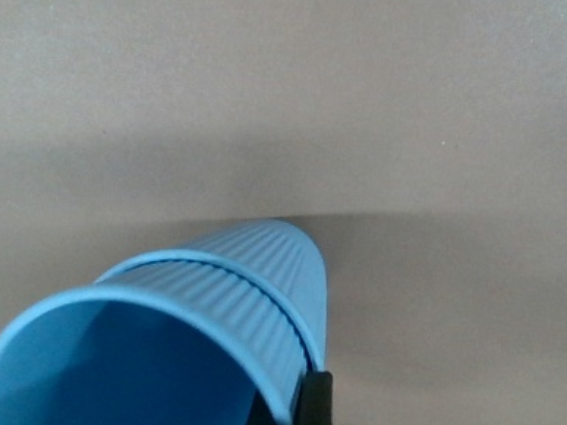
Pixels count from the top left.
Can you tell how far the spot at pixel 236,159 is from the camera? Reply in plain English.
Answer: The spot at pixel 236,159 is at a depth of 0.264 m.
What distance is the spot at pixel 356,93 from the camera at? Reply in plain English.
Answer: The distance between the lens and the spot at pixel 356,93 is 0.245 m.
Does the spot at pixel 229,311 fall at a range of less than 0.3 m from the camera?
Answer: Yes.
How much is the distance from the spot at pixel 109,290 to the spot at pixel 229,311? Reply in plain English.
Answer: distance from the spot at pixel 109,290 to the spot at pixel 229,311 is roughly 0.028 m
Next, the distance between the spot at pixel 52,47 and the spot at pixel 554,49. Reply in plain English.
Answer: The distance of the spot at pixel 52,47 from the spot at pixel 554,49 is about 0.224 m.
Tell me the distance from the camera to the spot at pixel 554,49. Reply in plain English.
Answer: The camera is separated from the spot at pixel 554,49 by 0.224 m.
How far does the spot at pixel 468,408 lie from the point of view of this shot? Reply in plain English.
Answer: Measured from the camera, the spot at pixel 468,408 is 0.270 m away.
